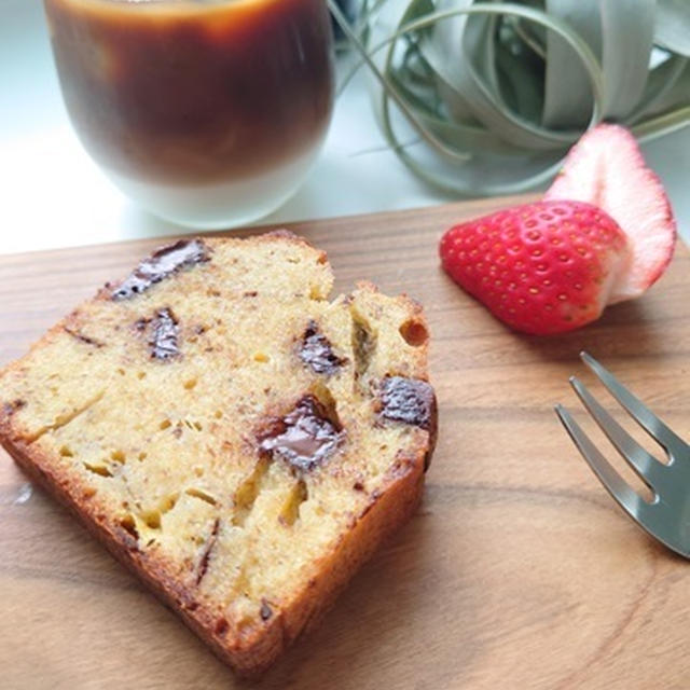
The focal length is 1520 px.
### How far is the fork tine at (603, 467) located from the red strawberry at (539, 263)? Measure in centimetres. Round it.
Somewhere around 5cm.

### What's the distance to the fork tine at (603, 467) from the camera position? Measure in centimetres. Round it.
It's 27cm away.

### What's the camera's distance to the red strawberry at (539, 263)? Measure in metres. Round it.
0.30m.

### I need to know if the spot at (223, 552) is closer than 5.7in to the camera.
no

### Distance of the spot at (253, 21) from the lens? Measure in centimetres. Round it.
Roughly 31cm from the viewpoint.

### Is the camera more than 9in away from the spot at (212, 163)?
yes

